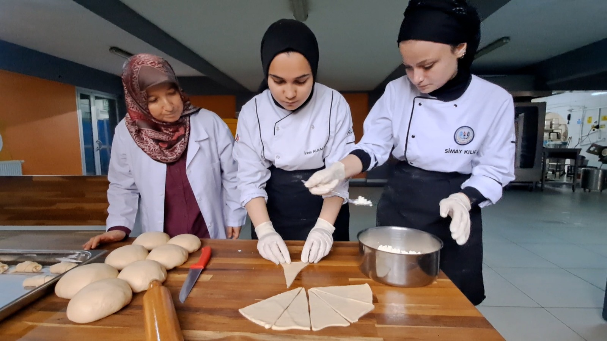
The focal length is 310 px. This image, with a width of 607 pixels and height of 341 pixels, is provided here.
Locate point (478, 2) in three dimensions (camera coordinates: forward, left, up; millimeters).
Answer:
(2631, -1466, 1406)

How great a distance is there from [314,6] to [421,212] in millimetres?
2597

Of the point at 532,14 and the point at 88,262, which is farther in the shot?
the point at 532,14

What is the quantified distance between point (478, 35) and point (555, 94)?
9679 mm

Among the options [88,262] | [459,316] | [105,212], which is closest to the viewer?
[459,316]

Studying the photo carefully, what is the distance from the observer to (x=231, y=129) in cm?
369

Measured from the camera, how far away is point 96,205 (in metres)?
2.50

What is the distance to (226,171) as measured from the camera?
4.37ft

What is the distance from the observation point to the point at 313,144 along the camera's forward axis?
3.52ft

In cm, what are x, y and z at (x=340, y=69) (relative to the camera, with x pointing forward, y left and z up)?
(538, -63, 173)

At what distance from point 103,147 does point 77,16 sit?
12.0ft

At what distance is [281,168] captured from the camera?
1.13m

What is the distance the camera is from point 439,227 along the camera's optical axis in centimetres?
103

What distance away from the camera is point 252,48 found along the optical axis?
13.9ft

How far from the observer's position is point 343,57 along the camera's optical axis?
15.2 feet

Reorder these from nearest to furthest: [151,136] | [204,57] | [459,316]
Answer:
[459,316] < [151,136] < [204,57]

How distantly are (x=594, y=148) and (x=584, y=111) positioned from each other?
3110mm

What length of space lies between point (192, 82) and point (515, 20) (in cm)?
626

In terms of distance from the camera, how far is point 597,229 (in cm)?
343

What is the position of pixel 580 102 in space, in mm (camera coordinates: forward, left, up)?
(8492, -7465, 1847)

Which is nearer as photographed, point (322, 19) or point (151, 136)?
point (151, 136)

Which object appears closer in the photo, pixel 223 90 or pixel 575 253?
pixel 575 253

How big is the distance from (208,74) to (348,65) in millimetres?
2403
